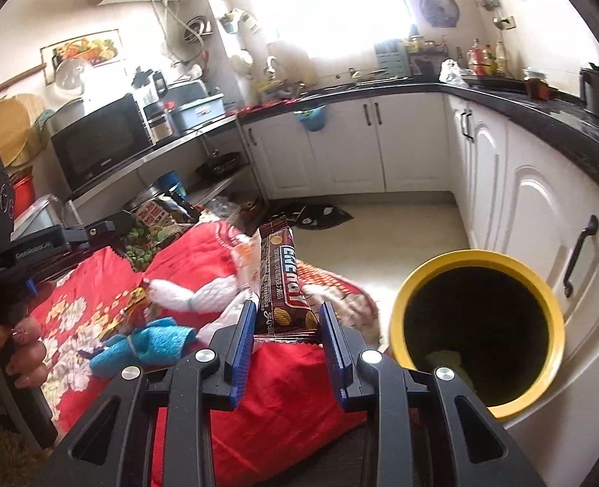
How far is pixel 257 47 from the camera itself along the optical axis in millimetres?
1557

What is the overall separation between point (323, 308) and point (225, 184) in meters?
1.41

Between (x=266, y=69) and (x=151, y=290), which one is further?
(x=266, y=69)

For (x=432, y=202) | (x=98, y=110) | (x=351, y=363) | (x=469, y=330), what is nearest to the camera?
(x=351, y=363)

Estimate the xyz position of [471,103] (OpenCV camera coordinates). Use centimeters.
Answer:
(59.6, -47.7, 60.3)

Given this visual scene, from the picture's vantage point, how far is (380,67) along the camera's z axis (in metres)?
1.37

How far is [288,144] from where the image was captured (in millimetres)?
1488

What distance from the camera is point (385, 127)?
1.21m

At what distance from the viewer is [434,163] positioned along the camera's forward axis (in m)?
1.22

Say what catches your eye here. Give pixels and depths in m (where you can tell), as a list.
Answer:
- red flowered table cloth (290,391): 0.209 m
- white plastic bag (224,319)
- yellow-rimmed bin (479,330): 0.370 m
- brown snack bar wrapper (283,283): 0.123 m

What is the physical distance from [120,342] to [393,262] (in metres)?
1.10

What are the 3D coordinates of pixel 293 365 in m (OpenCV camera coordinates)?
(-0.005, 0.120, 0.225)

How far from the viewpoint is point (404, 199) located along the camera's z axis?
4.723 feet

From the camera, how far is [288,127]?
140.8 cm

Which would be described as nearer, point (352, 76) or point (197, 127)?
point (197, 127)

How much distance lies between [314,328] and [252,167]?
166.8 cm

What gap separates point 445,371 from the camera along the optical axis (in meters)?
0.07

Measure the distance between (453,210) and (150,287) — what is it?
148.3 centimetres
